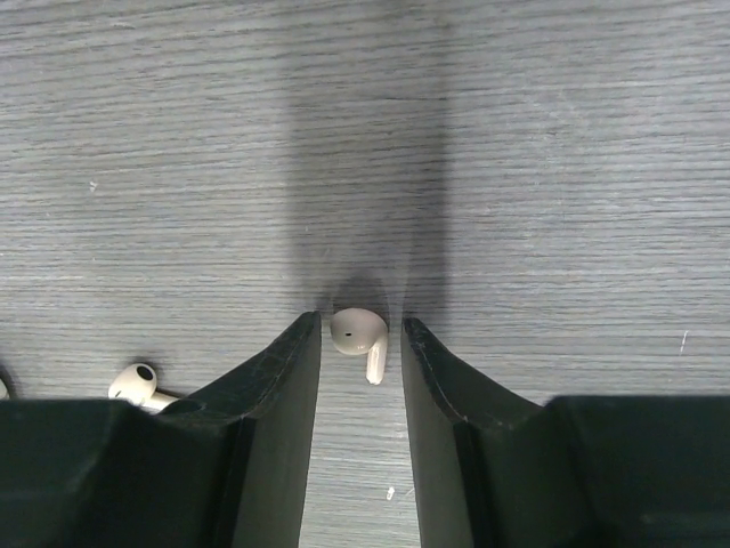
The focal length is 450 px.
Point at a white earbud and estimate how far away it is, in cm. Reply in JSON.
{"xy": [358, 330], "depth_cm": 14.5}
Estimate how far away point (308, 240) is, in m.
0.140
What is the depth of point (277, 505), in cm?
8.2
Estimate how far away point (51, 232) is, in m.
0.151
